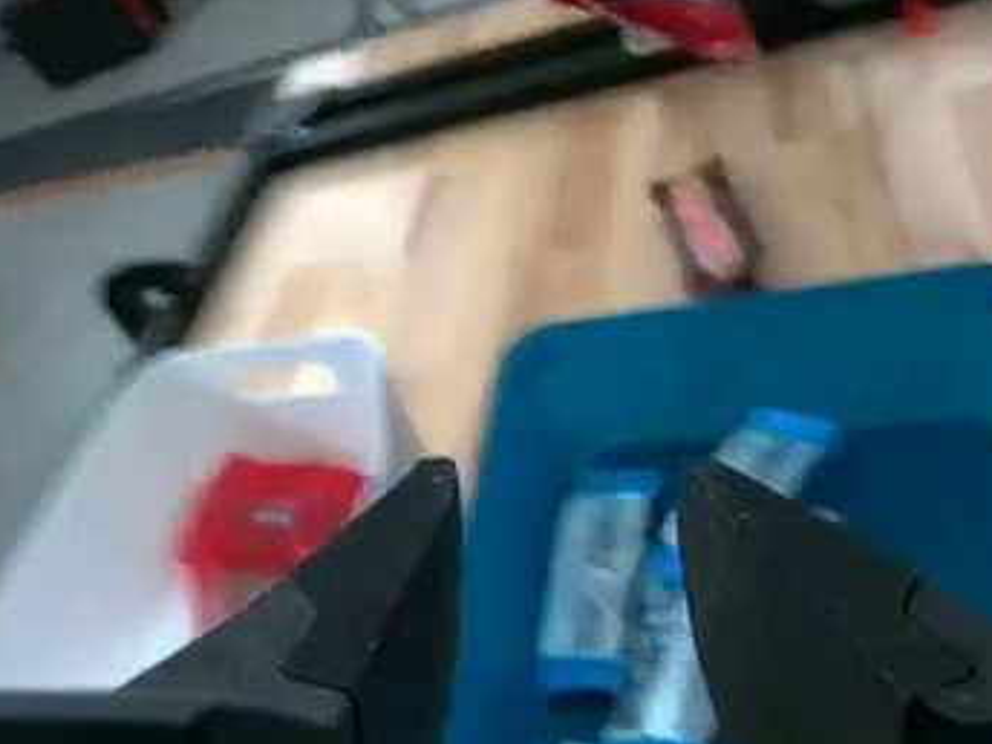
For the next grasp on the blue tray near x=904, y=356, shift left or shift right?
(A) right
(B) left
A
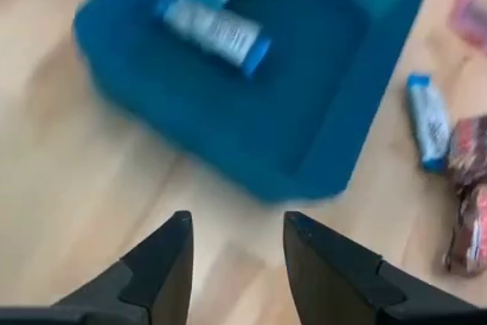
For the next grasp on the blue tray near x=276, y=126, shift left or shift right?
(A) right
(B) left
A
